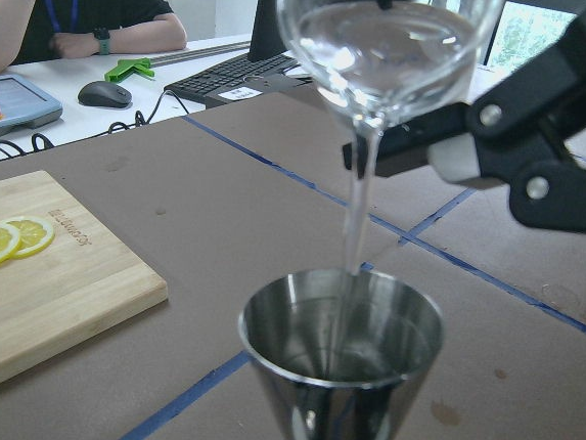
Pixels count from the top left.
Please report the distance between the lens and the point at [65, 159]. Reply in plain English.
The estimated depth of the point at [65, 159] from the camera is 572 millimeters.

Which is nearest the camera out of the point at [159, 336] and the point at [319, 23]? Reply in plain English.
The point at [159, 336] and the point at [319, 23] differ in depth, and the closer of them is the point at [319, 23].

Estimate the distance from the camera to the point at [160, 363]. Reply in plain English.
The camera sees the point at [160, 363] at a depth of 338 millimeters.

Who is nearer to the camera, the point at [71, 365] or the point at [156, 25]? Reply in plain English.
In this photo, of the point at [71, 365] and the point at [156, 25], the one closer to the camera is the point at [71, 365].

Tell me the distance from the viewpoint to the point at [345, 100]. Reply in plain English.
The z-distance from the camera to the point at [345, 100] is 114 millimeters.

